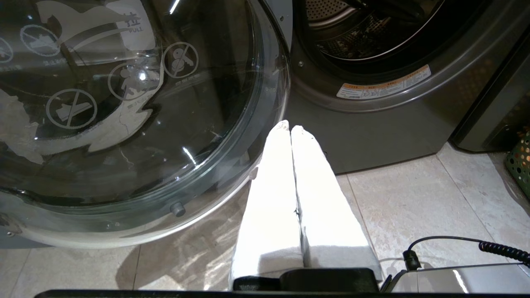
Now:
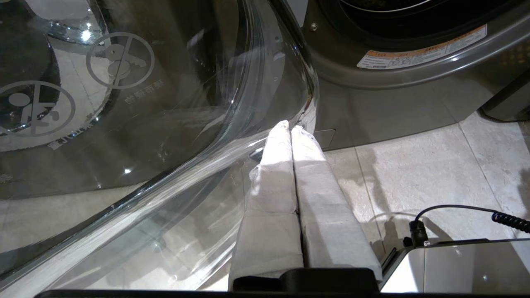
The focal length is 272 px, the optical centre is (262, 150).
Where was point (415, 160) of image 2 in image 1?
[401, 185]
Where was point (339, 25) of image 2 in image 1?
[318, 62]
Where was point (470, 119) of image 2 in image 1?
[445, 151]
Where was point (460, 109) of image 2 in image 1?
[431, 138]
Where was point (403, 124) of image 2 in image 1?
[384, 151]
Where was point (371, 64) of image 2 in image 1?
[347, 94]
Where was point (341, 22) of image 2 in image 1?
[320, 61]
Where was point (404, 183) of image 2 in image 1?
[392, 204]
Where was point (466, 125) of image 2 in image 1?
[443, 156]
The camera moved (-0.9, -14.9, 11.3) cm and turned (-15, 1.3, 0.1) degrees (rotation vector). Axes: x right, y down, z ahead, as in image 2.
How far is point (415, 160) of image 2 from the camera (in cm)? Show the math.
Same point in image 1: (401, 185)
Lens distortion: small
With the camera's turn undone = (401, 185) rotated by (15, -1.3, -0.1) degrees = (393, 113)
Parallax in y = 113 - 160 = -47 px
Pixels from centre = 113 - 150 = -37 px
Depth = (focal length · move down - pixels from centre · move ahead) / parallax = (272 · (-14.9) - (-37) · 11.3) / (-47) = (-4052.8 - (-418.1)) / (-47) = -3634.7 / (-47) = 77.3 cm
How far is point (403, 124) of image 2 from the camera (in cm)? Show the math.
Same point in image 1: (384, 151)
Lens distortion: small
With the camera's turn undone = (384, 151) rotated by (15, -1.3, -0.1) degrees = (381, 78)
Parallax in y = 78 - 124 = -46 px
Pixels from centre = 78 - 150 = -72 px
Depth = (focal length · move down - pixels from centre · move ahead) / parallax = (272 · (-14.9) - (-72) · 11.3) / (-46) = (-4052.8 - (-813.6)) / (-46) = -3239.2 / (-46) = 70.4 cm
